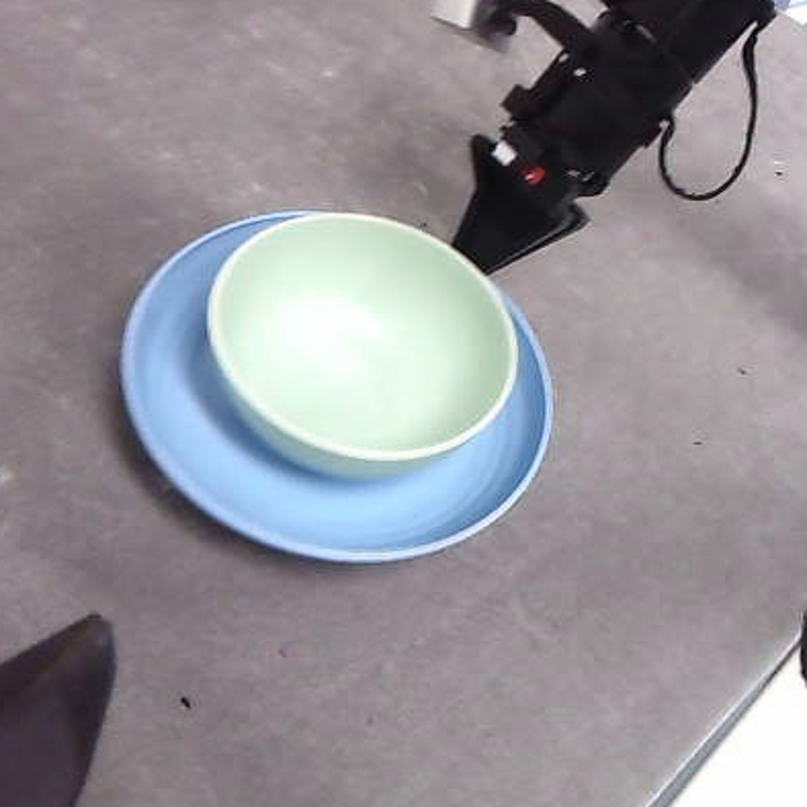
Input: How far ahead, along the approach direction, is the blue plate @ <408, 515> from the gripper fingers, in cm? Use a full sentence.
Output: Along the gripper's pointing direction, the blue plate @ <408, 515> lies ahead of the fingertips by 28.7 centimeters.
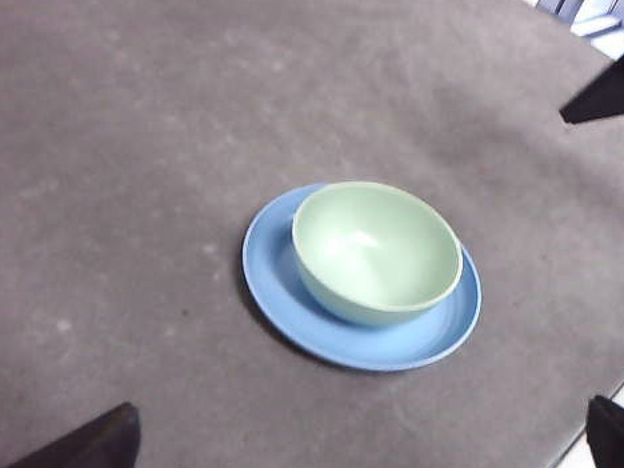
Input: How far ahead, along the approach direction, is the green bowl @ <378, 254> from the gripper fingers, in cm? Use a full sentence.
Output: Along the gripper's pointing direction, the green bowl @ <378, 254> lies ahead of the fingertips by 39.6 centimeters.
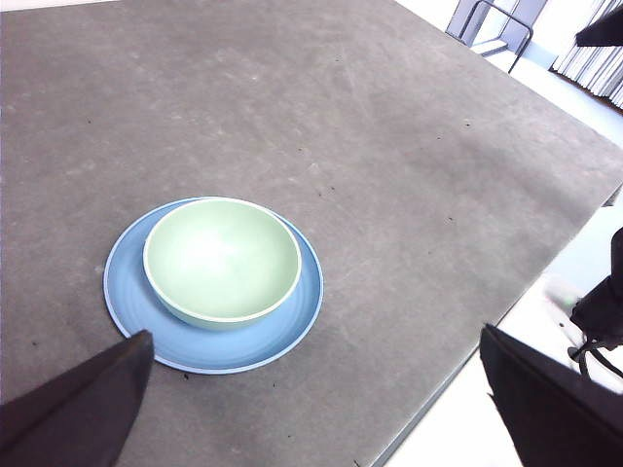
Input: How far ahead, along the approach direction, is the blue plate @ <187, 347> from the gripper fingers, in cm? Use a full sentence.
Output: Along the gripper's pointing direction, the blue plate @ <187, 347> lies ahead of the fingertips by 22.0 centimeters.
